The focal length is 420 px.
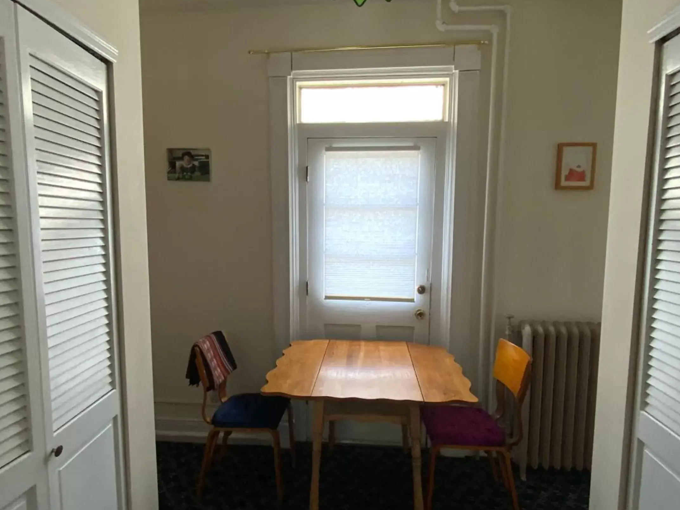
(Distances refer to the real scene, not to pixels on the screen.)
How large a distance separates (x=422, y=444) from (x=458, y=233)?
136 centimetres

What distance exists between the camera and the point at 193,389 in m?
2.81

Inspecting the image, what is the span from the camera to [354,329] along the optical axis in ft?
8.88

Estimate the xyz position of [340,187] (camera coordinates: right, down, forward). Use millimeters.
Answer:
(2, -416, 2635)

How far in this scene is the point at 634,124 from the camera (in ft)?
4.31

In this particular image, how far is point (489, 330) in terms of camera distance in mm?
2557

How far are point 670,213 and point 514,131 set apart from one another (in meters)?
1.42

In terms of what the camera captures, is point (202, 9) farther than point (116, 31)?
Yes

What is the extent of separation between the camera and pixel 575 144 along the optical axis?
243 cm

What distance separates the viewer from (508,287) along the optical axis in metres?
2.54

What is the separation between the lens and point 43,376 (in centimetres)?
107

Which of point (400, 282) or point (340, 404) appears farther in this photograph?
point (400, 282)

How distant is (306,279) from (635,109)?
6.19 feet

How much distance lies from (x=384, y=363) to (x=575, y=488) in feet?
4.22

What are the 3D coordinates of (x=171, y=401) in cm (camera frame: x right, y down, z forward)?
(-112, 98, 281)

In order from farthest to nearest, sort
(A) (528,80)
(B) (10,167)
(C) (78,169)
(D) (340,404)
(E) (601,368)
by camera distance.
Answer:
(A) (528,80)
(D) (340,404)
(E) (601,368)
(C) (78,169)
(B) (10,167)

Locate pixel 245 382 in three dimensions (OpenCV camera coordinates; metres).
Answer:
(-0.62, 0.84, 2.76)

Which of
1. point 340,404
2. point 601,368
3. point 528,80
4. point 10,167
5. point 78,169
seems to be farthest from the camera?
point 528,80

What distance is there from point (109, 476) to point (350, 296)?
162 cm

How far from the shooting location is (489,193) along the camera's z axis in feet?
8.11

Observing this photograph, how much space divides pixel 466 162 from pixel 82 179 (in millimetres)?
1966

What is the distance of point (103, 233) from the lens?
53.3 inches

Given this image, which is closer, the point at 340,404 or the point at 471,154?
the point at 340,404
